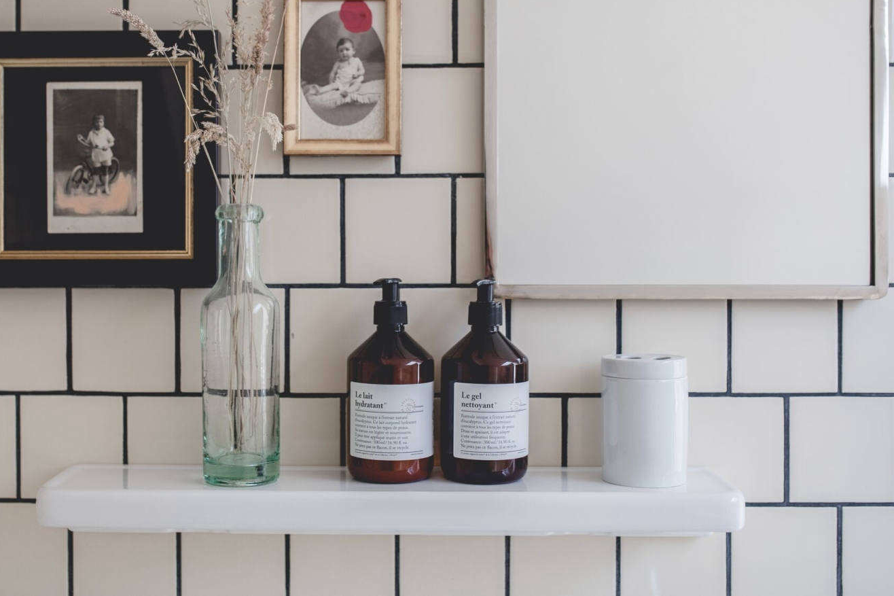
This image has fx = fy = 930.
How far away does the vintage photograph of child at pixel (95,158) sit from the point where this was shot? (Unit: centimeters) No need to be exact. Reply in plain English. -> The distance from the camera to the vintage photograph of child at pixel (95,158) is 91 cm.
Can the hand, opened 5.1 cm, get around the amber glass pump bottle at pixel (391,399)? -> nope
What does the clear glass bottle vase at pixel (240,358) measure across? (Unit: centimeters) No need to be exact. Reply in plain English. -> To grasp the clear glass bottle vase at pixel (240,358), the gripper must open about 7 cm.
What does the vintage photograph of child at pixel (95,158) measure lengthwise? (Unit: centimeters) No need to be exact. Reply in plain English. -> Measured along its longest side, the vintage photograph of child at pixel (95,158) is about 15 cm.
